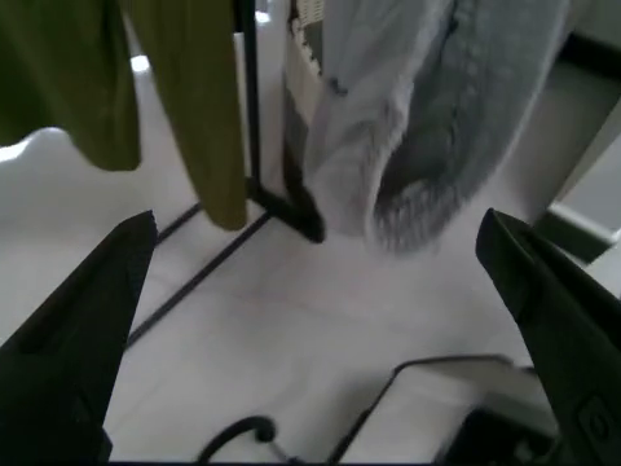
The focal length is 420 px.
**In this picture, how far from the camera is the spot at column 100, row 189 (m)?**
0.991

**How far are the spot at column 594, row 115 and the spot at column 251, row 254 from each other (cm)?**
112.5

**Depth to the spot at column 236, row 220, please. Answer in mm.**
668

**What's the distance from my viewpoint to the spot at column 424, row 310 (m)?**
0.898

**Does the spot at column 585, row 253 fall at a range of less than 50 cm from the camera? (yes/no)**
No.

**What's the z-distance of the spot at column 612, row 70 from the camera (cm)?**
139.3

